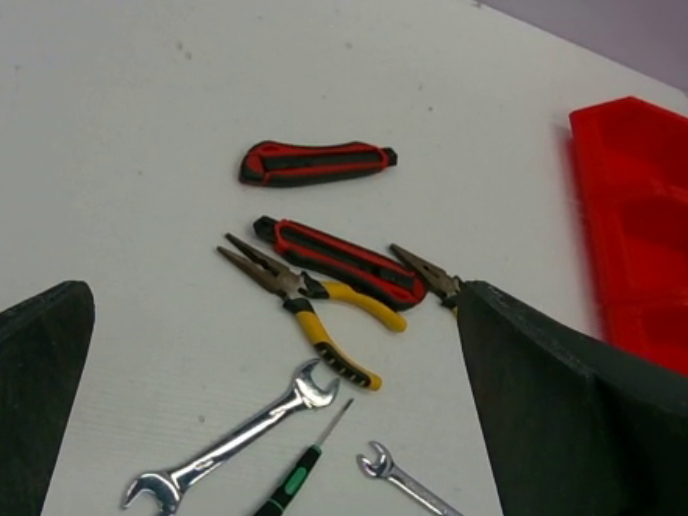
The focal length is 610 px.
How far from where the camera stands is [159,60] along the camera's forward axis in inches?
19.78

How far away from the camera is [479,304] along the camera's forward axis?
0.137 m

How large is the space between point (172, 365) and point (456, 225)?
0.304 meters

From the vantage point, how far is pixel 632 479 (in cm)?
7.7

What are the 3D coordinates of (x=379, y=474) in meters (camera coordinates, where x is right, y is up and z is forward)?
(0.025, -0.156, 0.451)

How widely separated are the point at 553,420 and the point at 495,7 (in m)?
0.778

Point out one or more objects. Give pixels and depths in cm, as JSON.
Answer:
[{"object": "green screwdriver", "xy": [278, 507], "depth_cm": 40.0}, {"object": "small wrench", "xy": [437, 507], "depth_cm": 46.3}, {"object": "large wrench", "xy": [236, 445], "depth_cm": 40.9}]

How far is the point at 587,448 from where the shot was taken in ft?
0.290

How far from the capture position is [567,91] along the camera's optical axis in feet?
2.551

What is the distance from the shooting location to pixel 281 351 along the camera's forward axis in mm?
453

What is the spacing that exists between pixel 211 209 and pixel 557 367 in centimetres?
40.2

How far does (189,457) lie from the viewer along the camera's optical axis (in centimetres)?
39.4

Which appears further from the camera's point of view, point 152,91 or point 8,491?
point 152,91

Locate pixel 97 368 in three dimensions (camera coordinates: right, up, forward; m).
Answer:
(-0.160, -0.072, 0.386)

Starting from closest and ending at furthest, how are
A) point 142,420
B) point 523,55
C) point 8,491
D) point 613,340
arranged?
point 8,491
point 142,420
point 613,340
point 523,55

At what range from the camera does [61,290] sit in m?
0.131

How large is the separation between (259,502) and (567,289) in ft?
1.243

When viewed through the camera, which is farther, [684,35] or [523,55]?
[684,35]
